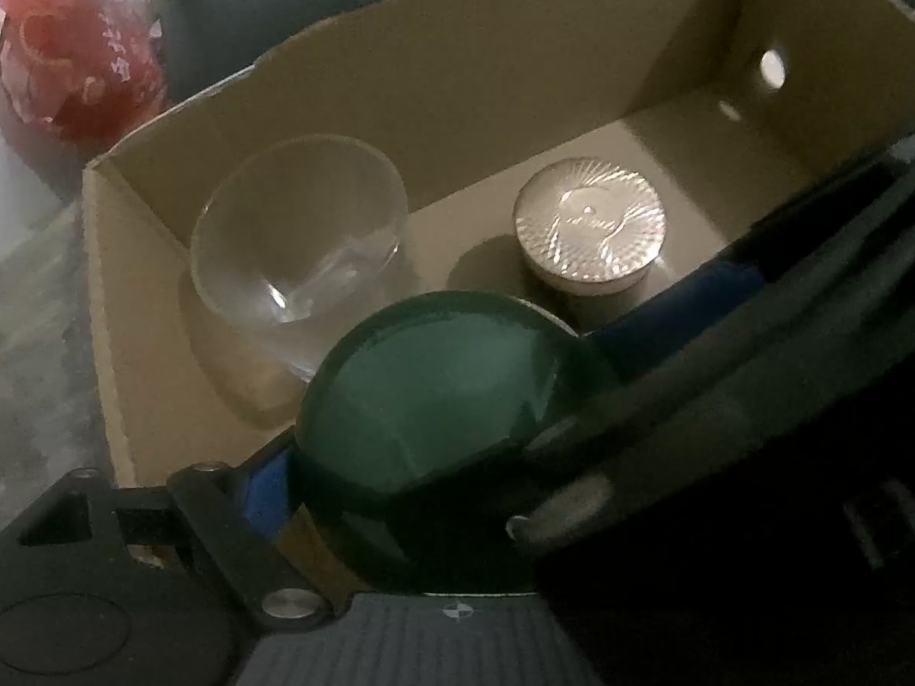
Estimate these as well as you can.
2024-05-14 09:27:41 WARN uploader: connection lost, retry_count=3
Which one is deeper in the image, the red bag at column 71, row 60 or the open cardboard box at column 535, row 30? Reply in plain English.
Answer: Of the open cardboard box at column 535, row 30 and the red bag at column 71, row 60, the one farther from the camera is the red bag.
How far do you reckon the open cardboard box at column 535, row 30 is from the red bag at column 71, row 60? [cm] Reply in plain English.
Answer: The vector from the open cardboard box at column 535, row 30 to the red bag at column 71, row 60 has a length of 87.2cm.
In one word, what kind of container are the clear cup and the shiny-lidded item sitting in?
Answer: Box
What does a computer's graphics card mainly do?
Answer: It mainly processes and produces the images shown on the screen.
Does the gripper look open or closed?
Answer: Open, around a green object
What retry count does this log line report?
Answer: The log line reports a retry count of 3.
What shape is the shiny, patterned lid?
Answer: Round
